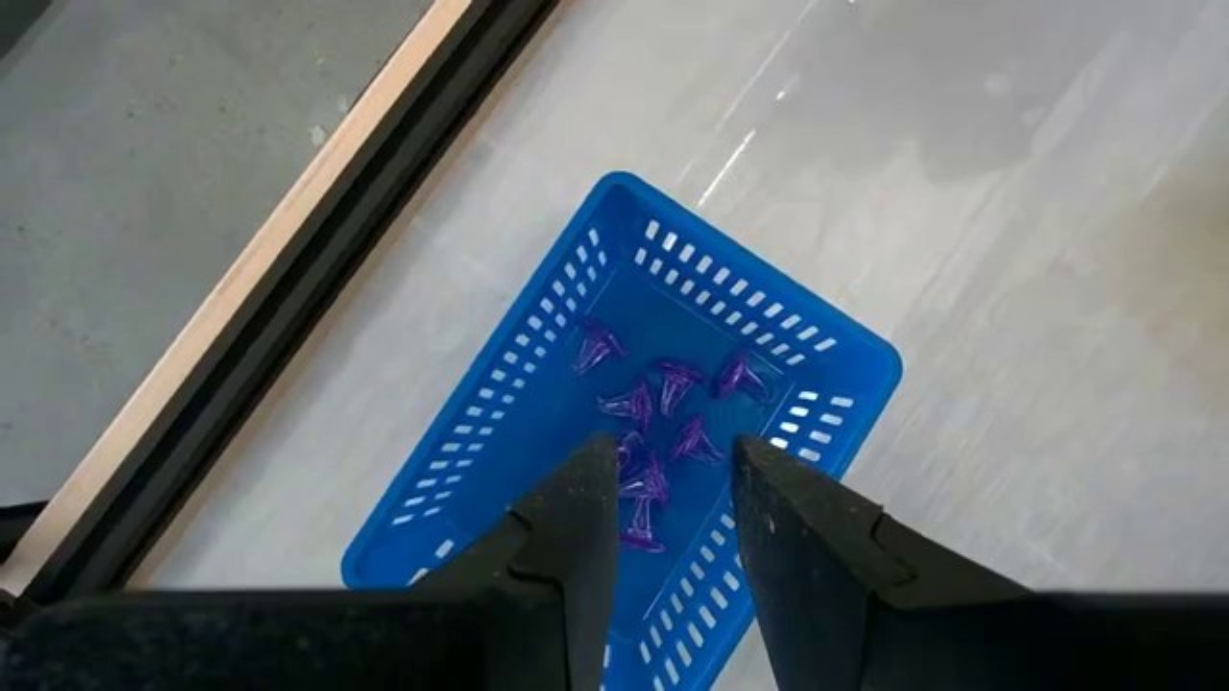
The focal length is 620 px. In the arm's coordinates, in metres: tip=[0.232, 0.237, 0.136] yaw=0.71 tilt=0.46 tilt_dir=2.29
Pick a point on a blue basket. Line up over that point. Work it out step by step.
Blue basket: pixel (557, 365)
Spot straight below the gripper: (648, 440)
Error right in the image ≈ -0.036 m
Error up in the image ≈ 0.029 m
Image right, in the arm's axes = (cos(yaw), sin(yaw)) = (cos(0.71), sin(0.71)) = (0.758, 0.652)
Image up, in the arm's axes = (-sin(yaw), cos(yaw)) = (-0.652, 0.758)
Move = error right · image right + error up · image up = -0.036 · (0.758, 0.652) + 0.029 · (-0.652, 0.758) = (-0.046, -0.001) m
Goal = tip + move = (0.232, 0.237) + (-0.046, -0.001) = (0.186, 0.236) m
Length of the move = √((-0.046)² + (-0.001)²) = 0.046 m
Already lined up (within 0.02 m)? 0.046 ≥ 0.02, so no
